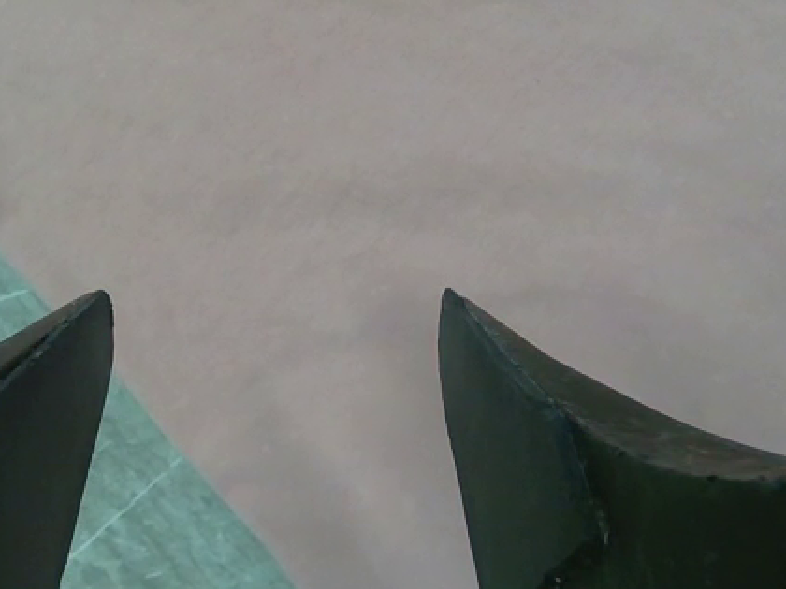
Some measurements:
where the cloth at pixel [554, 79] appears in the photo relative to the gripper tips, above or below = Above.
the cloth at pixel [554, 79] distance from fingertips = 15.5 centimetres.
